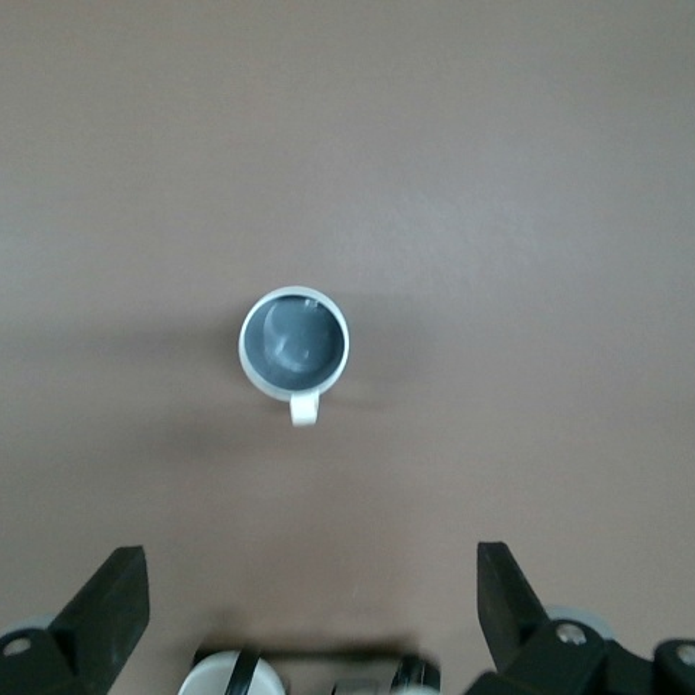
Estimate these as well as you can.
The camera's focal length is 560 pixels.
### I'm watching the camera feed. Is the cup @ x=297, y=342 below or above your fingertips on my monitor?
Above.

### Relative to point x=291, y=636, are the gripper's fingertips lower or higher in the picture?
Higher.

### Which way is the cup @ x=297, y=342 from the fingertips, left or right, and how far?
Left: 3.3 cm.

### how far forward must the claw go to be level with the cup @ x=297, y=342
34.6 cm.

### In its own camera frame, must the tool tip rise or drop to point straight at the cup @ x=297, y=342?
Up.

